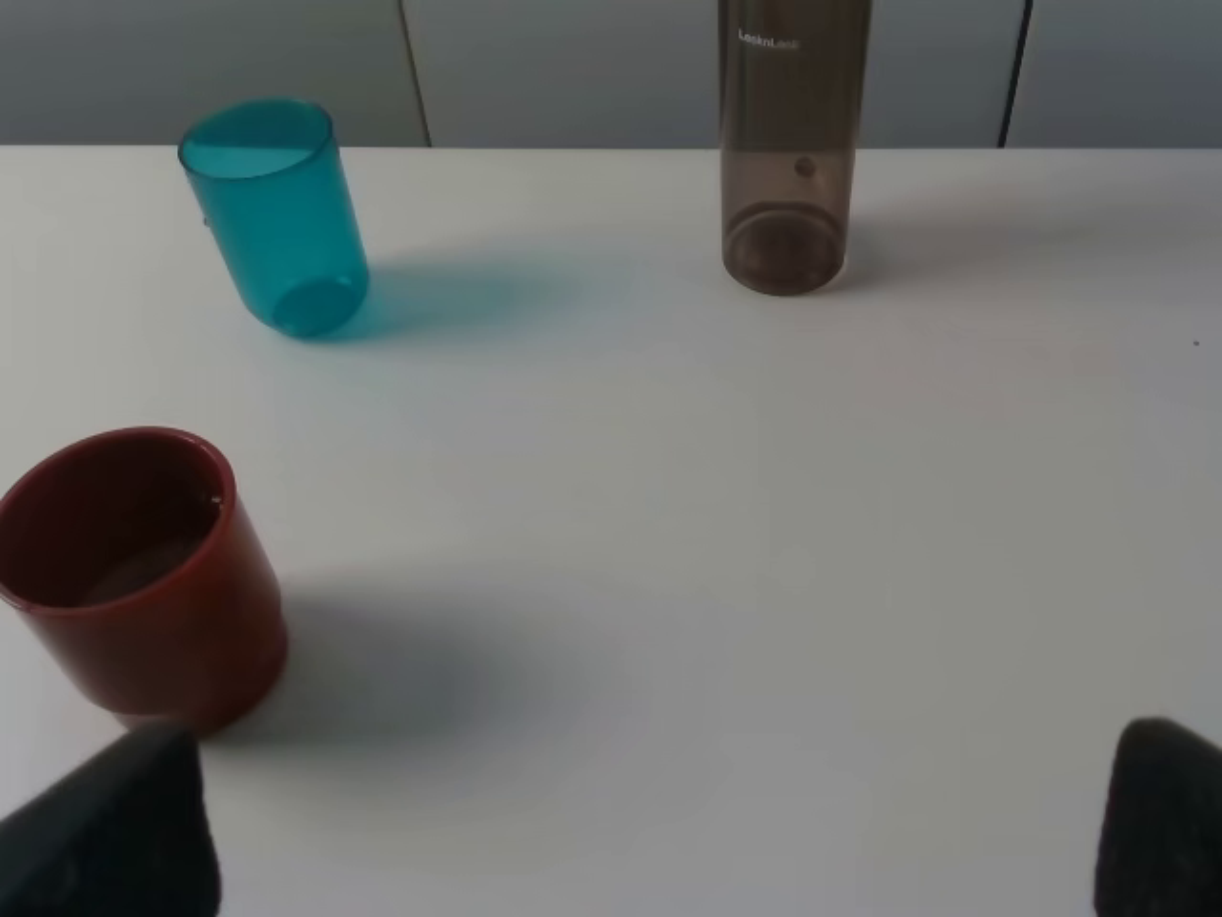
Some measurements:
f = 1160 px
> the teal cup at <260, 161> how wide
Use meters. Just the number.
0.062
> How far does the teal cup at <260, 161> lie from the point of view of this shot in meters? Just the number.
0.547
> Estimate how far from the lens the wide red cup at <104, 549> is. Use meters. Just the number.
0.419
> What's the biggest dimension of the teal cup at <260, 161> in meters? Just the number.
0.109
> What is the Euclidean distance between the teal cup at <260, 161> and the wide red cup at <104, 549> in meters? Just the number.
0.215
